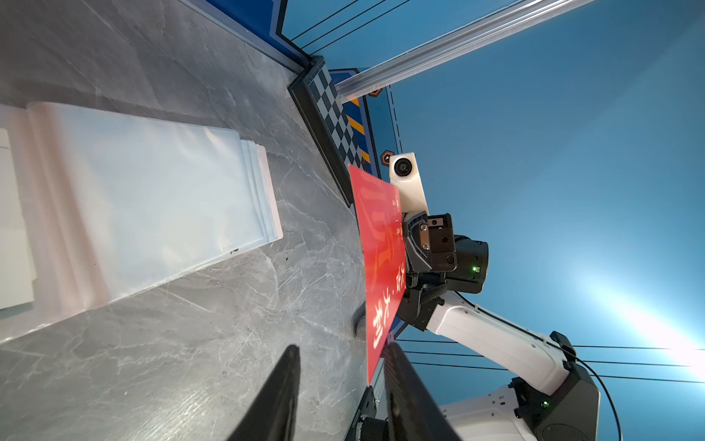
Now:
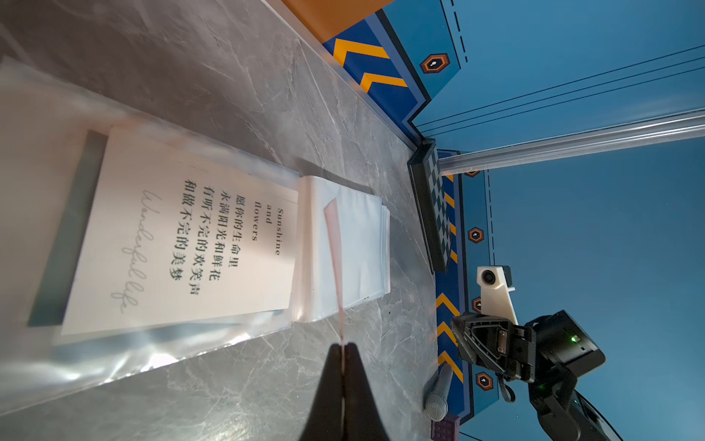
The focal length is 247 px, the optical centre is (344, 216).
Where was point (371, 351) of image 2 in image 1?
[263, 304]
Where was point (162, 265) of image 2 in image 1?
out of view
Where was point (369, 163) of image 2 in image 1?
[211, 88]
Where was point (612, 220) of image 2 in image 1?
[501, 115]
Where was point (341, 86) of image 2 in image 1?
out of view
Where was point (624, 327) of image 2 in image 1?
[515, 212]
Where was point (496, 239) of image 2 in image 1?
hidden
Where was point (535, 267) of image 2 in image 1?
[442, 177]
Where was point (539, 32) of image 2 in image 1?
out of view
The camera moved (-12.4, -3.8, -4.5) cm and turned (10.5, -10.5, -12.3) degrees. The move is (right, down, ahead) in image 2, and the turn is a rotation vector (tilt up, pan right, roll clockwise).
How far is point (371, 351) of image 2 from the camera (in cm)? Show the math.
In image 1: (263, 304)
Lens distortion: small, but non-square pixels can throw off triangulation
Depth by eye ≈ 39.0 cm
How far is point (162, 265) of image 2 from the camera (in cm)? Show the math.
In image 1: out of view, so can't triangulate
Depth by eye ≈ 14.8 cm
